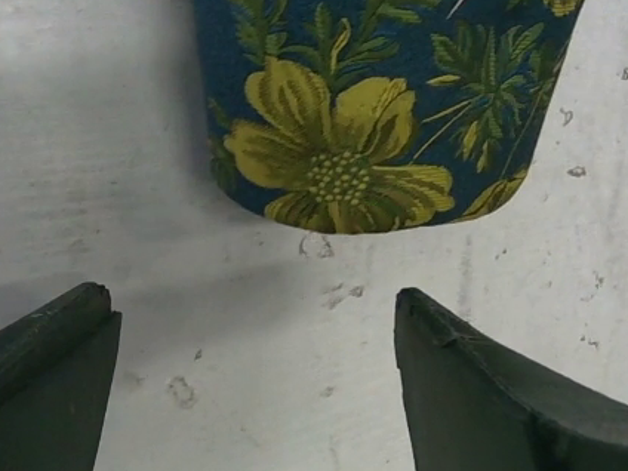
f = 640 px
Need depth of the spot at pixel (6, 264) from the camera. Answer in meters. 0.150
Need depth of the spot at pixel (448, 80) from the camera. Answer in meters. 0.131
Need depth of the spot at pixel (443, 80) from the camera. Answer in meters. 0.130
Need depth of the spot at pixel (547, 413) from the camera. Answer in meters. 0.078
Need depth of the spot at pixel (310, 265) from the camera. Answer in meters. 0.199
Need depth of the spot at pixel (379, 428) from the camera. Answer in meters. 0.231
